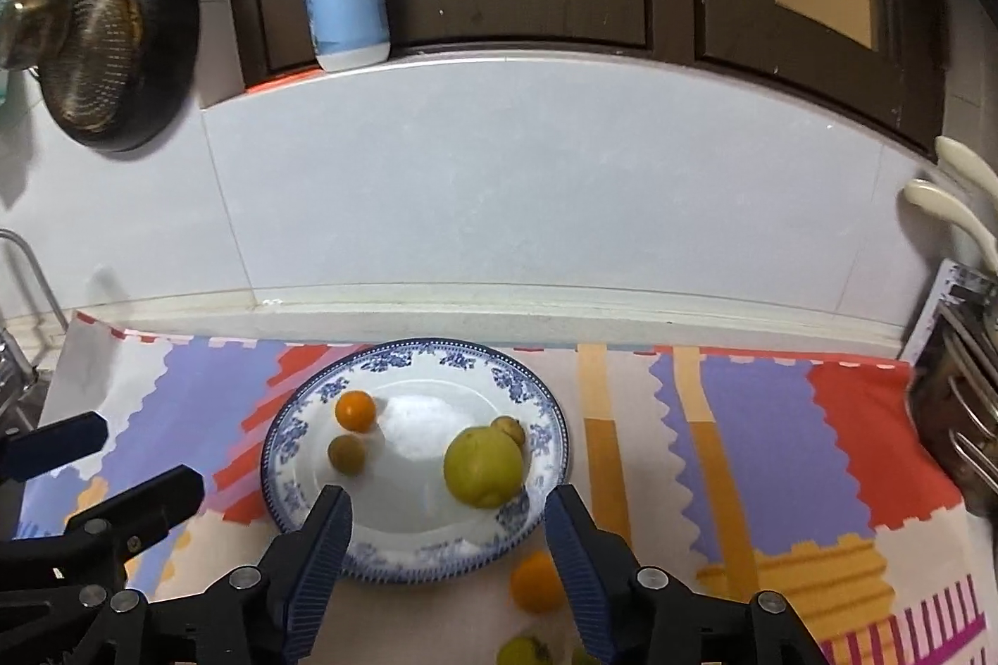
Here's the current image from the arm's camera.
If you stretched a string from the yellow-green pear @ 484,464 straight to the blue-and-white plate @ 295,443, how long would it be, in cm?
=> 15.0
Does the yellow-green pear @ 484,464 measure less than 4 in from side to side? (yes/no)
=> Yes
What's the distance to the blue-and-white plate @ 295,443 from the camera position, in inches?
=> 12.2
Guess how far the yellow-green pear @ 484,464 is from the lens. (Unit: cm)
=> 24.6
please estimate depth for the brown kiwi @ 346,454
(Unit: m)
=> 0.285
